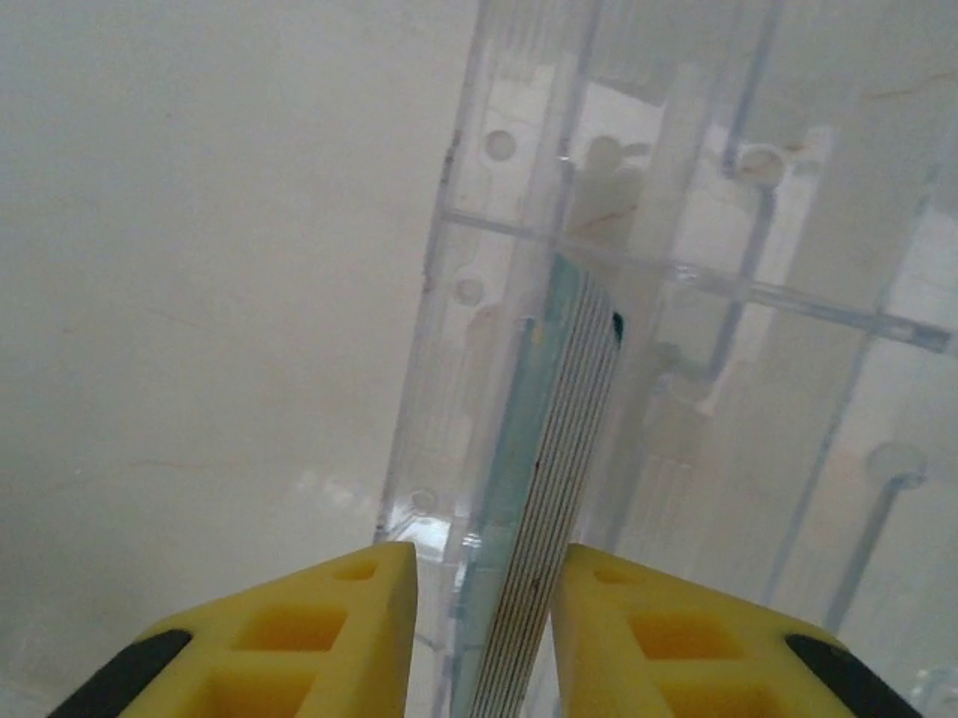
(1) What side-to-side motion aligns the claw with the credit cards at x=563, y=450?
Solution: 1.1 cm right
(2) As the gripper's camera sees it, which way, up or down, to aim at the credit cards at x=563, y=450?
(A) down
(B) up
Solution: (B) up
(3) How far from the camera would you say the credit cards at x=563, y=450 is?
(A) 13.5 cm
(B) 8.2 cm
(C) 22.2 cm
(D) 36.5 cm
Solution: (B) 8.2 cm
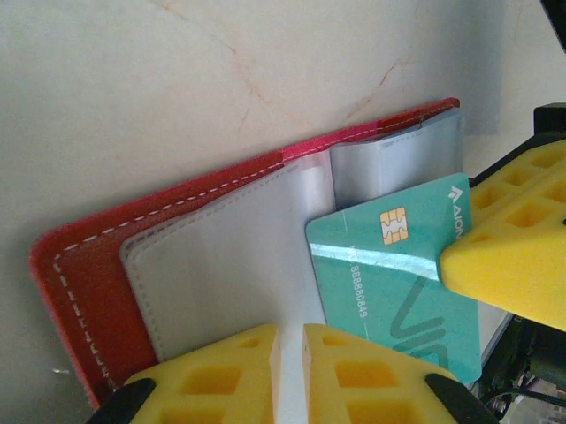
(4) What side-to-side motion aligns the claw with the teal credit card at x=390, y=282?
(A) 3.3 cm left
(B) 3.3 cm right
Solution: (B) 3.3 cm right
(5) As the gripper's camera sees it, which way, up or down, to aim at the gold chip at x=393, y=227?
(A) down
(B) up
Solution: (B) up
(6) How far from the camera would you say the teal credit card at x=390, y=282 is?
(A) 36.1 cm
(B) 11.3 cm
(C) 24.5 cm
(D) 16.6 cm
Solution: (B) 11.3 cm
